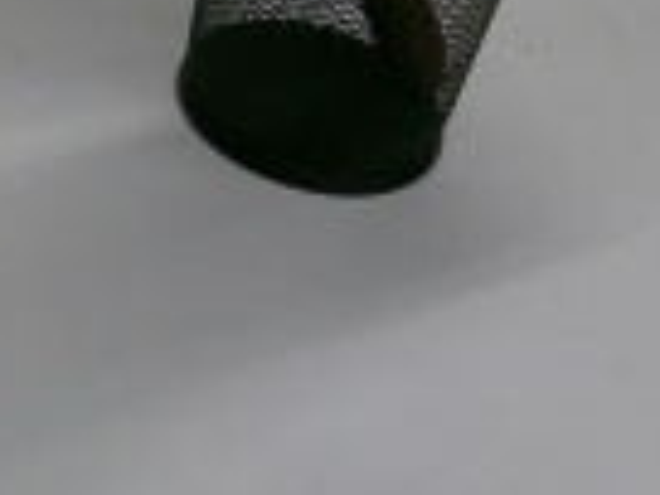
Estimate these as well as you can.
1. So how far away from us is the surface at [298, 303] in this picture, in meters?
Estimated at 0.265 meters.
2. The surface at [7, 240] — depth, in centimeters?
25.4 centimeters, roughly.
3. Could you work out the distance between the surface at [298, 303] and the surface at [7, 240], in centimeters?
They're about 7.3 centimeters apart.
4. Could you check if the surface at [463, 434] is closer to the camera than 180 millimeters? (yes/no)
no
